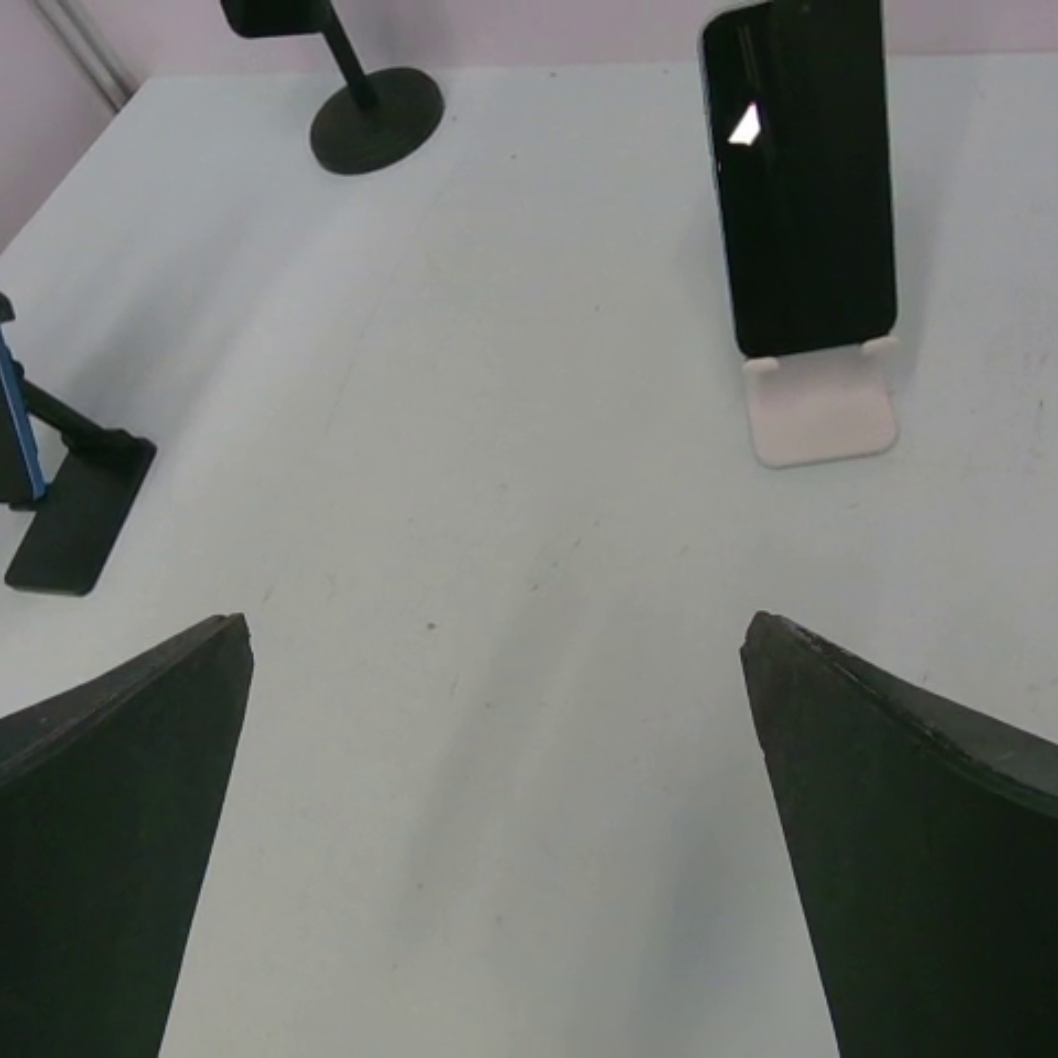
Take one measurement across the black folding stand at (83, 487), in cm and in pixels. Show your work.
Real span ≈ 11.3 cm
Edge pixels: (72, 593), (90, 422)
Span in the image = sqrt((90 - 72)^2 + (593 - 422)^2) = 172 px
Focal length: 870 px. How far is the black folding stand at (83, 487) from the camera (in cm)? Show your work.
Distance from the camera = focal length * real span / span in the image = 870 * 11.3 / 172 = 57.2 cm
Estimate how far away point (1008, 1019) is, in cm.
7.5
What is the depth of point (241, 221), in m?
0.674
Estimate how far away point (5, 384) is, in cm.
47.1
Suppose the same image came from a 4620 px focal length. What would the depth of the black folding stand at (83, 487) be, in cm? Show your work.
Distance from the camera = focal length * real span / span in the image = 4620 * 11.3 / 172 = 303.5 cm
